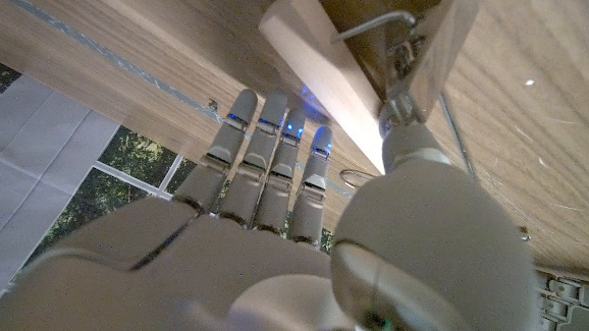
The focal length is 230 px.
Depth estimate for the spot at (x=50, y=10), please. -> 198 mm
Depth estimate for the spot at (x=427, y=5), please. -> 95 mm
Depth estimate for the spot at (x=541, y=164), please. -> 142 mm
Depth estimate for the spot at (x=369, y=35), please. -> 114 mm
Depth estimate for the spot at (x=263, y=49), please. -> 147 mm
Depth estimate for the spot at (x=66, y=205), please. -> 383 mm
